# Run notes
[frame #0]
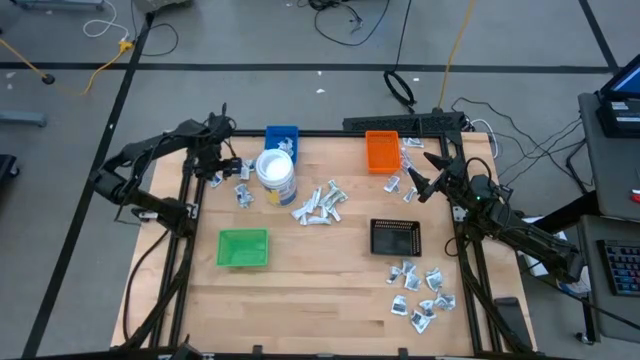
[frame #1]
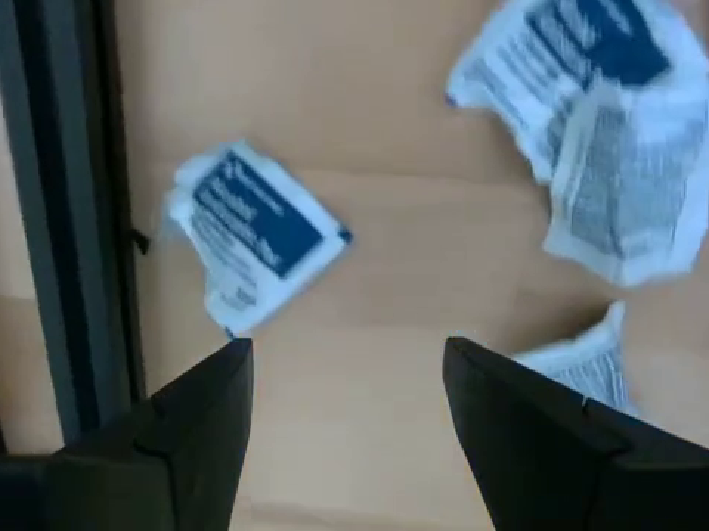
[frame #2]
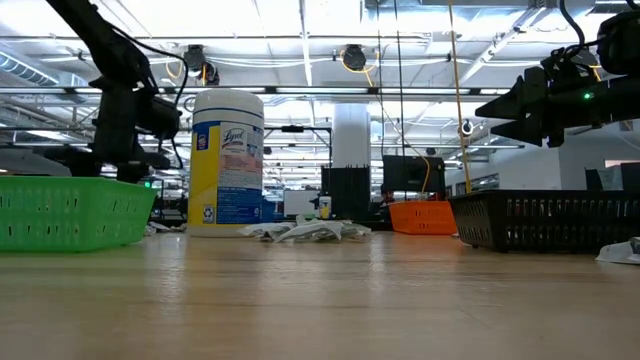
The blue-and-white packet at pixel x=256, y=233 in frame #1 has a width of 4.8 cm.
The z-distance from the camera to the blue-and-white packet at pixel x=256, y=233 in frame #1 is 13.2 cm.
